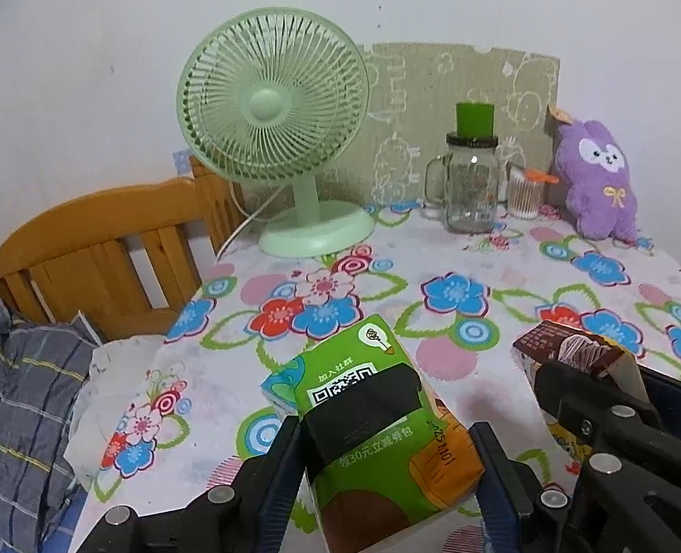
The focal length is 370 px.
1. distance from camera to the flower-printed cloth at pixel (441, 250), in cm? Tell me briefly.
The z-distance from the camera to the flower-printed cloth at pixel (441, 250) is 45.9 centimetres.
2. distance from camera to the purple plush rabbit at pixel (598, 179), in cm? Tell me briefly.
The z-distance from the camera to the purple plush rabbit at pixel (598, 179) is 44.0 centimetres.
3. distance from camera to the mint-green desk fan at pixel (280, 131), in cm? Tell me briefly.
The z-distance from the camera to the mint-green desk fan at pixel (280, 131) is 36.6 centimetres.
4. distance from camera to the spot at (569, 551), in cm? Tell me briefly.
The z-distance from the camera to the spot at (569, 551) is 4.3 centimetres.
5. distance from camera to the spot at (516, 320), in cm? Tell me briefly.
The z-distance from the camera to the spot at (516, 320) is 32.3 centimetres.
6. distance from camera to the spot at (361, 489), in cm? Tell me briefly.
The z-distance from the camera to the spot at (361, 489) is 8.6 centimetres.
